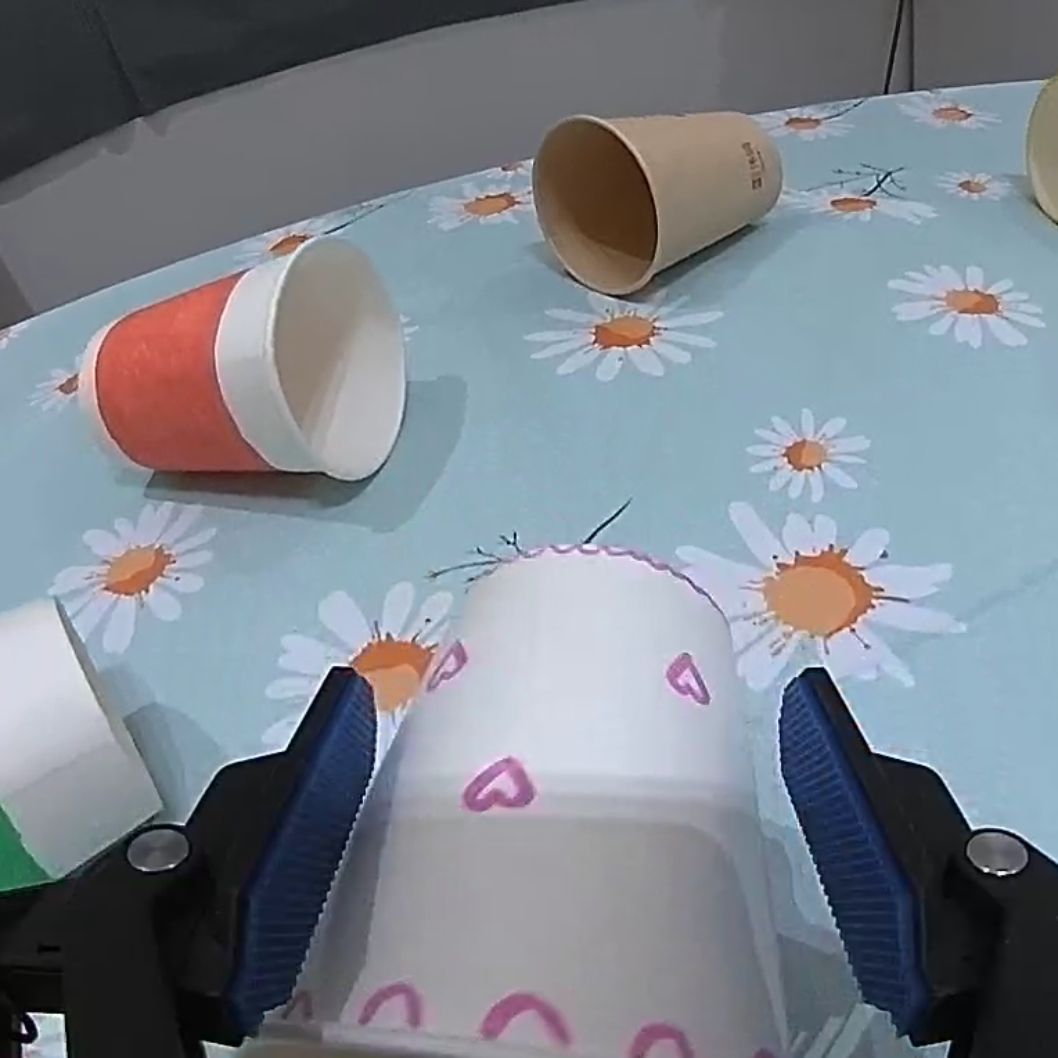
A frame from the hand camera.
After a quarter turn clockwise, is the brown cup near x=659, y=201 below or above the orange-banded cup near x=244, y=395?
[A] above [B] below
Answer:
B
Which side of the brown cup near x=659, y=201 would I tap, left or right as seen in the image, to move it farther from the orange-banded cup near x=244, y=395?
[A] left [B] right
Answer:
A
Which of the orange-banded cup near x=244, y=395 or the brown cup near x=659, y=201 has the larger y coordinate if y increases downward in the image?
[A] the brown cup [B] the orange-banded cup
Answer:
B
